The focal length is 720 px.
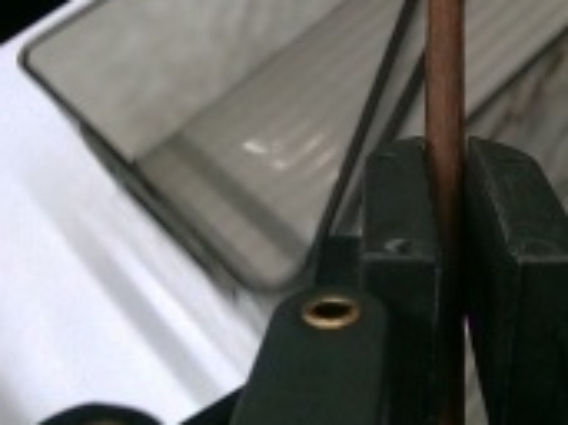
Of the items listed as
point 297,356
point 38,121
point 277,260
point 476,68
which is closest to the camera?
point 297,356

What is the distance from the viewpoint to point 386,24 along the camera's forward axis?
335mm

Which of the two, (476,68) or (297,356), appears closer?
(297,356)

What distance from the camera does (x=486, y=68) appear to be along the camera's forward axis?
11.95 inches

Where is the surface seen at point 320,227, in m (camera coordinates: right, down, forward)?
(0.015, 0.005, 0.279)

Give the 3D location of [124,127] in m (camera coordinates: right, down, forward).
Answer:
(-0.067, -0.037, 0.316)

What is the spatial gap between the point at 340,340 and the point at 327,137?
243mm

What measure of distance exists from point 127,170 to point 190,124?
0.382 feet

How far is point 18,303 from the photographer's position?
0.993ft

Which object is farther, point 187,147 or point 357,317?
point 187,147

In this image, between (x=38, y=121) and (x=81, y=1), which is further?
(x=81, y=1)

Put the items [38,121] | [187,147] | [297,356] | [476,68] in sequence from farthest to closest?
1. [38,121]
2. [187,147]
3. [476,68]
4. [297,356]

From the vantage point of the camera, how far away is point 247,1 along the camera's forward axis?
0.319 meters

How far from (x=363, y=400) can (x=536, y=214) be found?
0.034 m

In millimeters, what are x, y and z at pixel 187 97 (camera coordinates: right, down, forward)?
(-43, -52, 329)

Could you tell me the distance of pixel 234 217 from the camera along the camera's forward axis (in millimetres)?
296

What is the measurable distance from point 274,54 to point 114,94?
80 millimetres

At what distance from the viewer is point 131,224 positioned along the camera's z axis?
310 mm

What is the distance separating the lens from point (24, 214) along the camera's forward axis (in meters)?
0.330

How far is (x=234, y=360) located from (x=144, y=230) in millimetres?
74

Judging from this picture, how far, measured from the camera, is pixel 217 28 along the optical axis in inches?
12.51

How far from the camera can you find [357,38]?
0.335 meters

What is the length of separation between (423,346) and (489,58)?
257 millimetres
